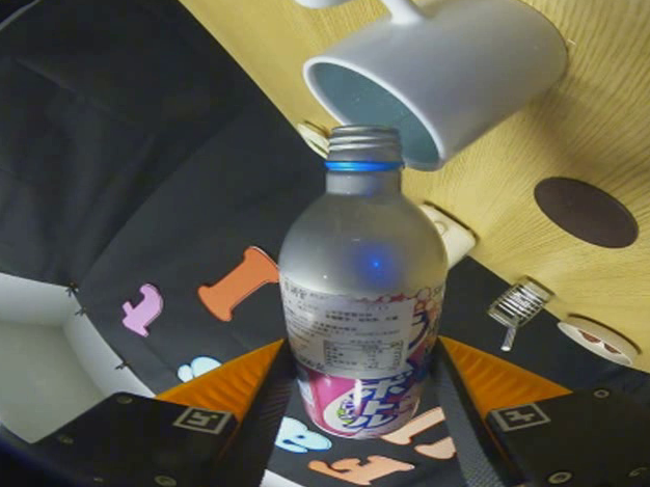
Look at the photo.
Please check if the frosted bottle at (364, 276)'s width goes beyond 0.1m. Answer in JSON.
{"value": false}

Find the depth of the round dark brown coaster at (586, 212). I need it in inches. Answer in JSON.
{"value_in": 7.5}

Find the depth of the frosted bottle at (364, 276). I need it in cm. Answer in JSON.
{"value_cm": 10.0}

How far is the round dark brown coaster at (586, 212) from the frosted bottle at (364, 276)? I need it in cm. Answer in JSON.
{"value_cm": 18.1}

